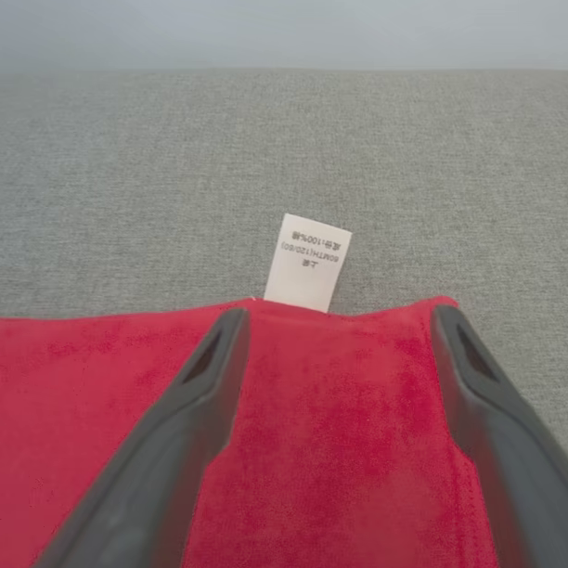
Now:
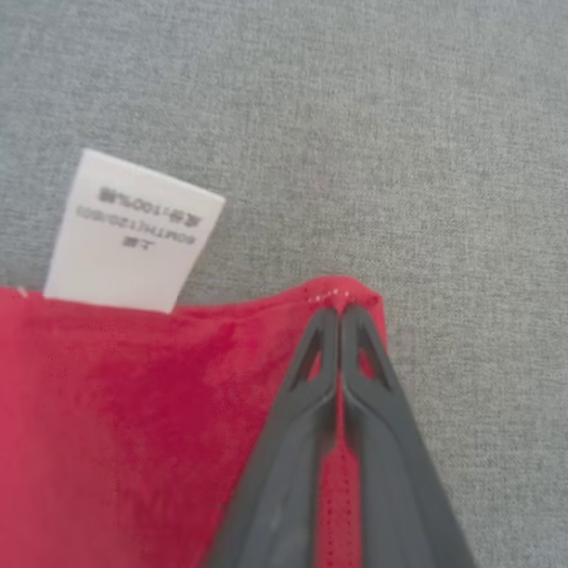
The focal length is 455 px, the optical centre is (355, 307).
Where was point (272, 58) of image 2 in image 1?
[345, 176]
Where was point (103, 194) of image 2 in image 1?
[294, 235]
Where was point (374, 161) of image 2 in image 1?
[419, 222]
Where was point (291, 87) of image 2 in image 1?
[360, 190]
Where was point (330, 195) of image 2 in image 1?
[395, 244]
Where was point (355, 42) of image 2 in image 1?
[394, 160]
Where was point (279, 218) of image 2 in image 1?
[366, 260]
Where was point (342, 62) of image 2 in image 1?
[388, 172]
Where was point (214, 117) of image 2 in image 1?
[317, 211]
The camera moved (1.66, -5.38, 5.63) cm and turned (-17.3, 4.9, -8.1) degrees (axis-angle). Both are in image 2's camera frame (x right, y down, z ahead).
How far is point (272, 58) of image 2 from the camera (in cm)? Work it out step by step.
In image 1: (345, 176)
Lens distortion: small
With the camera's turn undone = (345, 176) rotated by (17.3, -4.9, 8.1) degrees = (334, 4)
Shift in x = 334 − 272 = 62 px
Pixels from centre = 334 − 355 = -21 px
Depth = (focal length × move right − pixels from centre × move ahead) / shift = (455 × 1.66 − (-21) × 5.63) / 62 = (755.3 − (-118.23)) / 62 = 873.53 / 62 = 14.1 cm
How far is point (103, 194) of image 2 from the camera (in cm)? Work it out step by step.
In image 1: (294, 235)
Lens distortion: small
With the camera's turn undone = (294, 235) rotated by (17.3, -4.9, 8.1) degrees = (268, 68)
Shift in x = 268 − 103 = 165 px
Pixels from centre = 268 − 355 = -87 px
Depth = (focal length × move right − pixels from centre × move ahead) / shift = (455 × 1.66 − (-87) × 5.63) / 165 = (755.3 − (-489.81)) / 165 = 1245.11 / 165 = 7.5 cm
